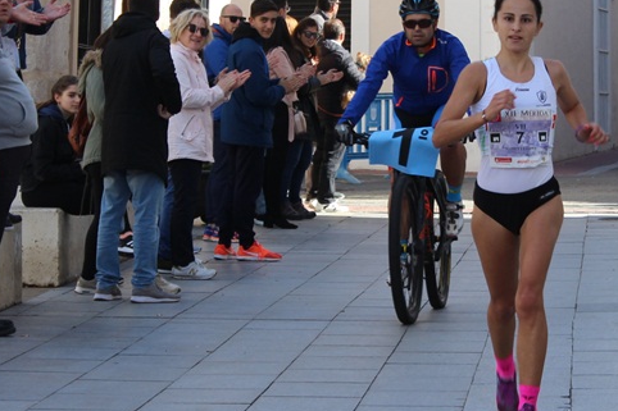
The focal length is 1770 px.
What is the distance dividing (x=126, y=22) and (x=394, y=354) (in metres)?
2.83

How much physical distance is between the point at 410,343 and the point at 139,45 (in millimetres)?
2496

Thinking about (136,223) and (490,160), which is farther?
(136,223)

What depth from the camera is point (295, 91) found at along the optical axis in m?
13.2

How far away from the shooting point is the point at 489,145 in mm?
6631

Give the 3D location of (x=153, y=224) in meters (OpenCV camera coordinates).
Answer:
(-0.91, 0.11, 10.37)

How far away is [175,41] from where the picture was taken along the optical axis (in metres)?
11.5

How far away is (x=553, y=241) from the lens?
6.60m

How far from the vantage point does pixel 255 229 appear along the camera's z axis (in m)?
15.4

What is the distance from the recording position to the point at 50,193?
1113 centimetres

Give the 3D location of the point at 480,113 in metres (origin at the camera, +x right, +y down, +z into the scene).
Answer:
(0.64, -0.34, 6.58)

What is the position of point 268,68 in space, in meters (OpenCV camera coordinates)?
(-0.29, -1.00, 12.81)

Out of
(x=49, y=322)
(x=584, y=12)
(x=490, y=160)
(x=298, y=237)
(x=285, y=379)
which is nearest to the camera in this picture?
(x=490, y=160)

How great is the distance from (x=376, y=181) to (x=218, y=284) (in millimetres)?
11928

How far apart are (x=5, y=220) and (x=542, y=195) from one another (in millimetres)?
3536

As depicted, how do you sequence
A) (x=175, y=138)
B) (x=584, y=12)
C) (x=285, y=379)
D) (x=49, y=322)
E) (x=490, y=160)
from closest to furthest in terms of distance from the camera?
(x=490, y=160), (x=285, y=379), (x=49, y=322), (x=175, y=138), (x=584, y=12)

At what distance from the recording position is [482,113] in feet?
21.4

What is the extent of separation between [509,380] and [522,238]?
1.81 ft

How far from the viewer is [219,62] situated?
13699 millimetres

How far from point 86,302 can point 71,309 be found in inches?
11.5

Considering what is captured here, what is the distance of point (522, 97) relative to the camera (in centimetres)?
659

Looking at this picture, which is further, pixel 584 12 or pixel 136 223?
pixel 584 12

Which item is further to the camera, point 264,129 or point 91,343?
point 264,129
